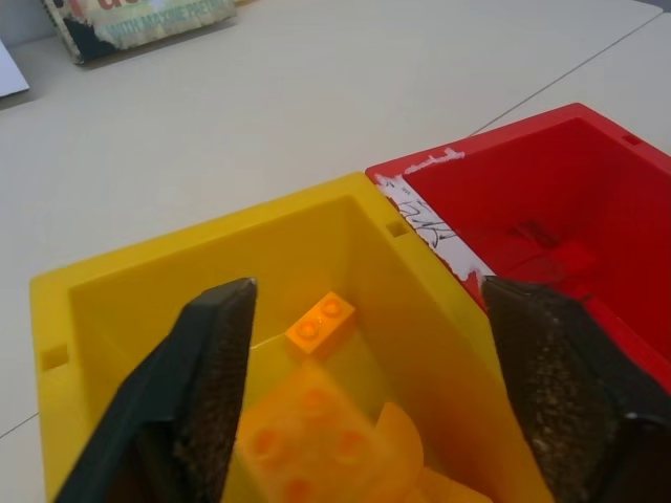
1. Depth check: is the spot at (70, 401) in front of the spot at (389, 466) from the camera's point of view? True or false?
true
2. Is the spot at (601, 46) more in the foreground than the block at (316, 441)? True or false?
false
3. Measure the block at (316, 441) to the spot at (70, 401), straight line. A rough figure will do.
3 in
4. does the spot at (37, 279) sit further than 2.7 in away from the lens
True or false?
true
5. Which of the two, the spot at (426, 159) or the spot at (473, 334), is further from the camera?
the spot at (426, 159)
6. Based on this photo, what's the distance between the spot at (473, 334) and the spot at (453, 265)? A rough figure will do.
1 in
